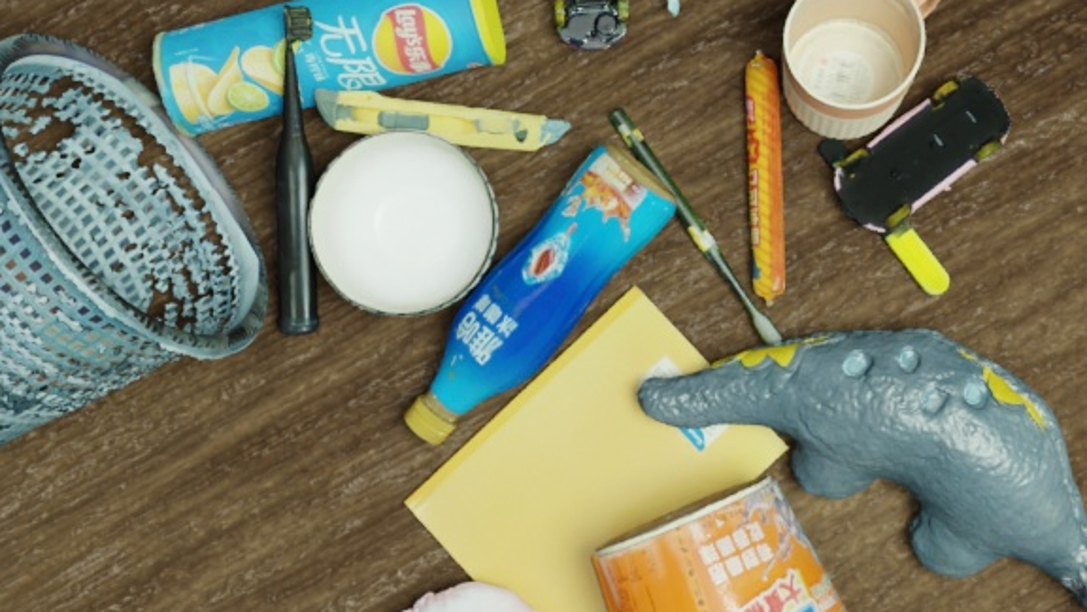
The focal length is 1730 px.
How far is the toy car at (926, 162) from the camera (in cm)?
109.5
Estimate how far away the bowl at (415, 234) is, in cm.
109.6
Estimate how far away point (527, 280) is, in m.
1.054
